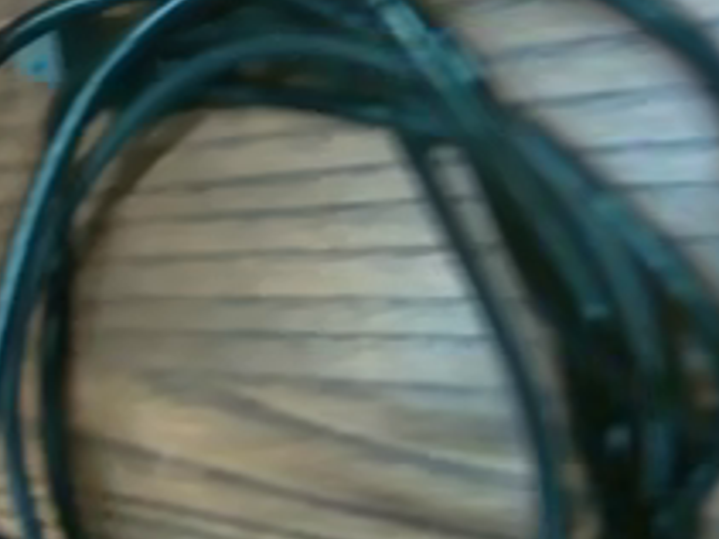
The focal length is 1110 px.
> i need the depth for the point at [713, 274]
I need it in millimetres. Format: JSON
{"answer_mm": 174}
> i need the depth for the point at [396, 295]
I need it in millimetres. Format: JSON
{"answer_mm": 188}
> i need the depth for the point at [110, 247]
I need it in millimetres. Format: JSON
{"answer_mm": 206}
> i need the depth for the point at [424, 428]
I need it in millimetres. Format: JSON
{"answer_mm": 186}
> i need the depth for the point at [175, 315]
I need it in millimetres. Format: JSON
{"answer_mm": 201}
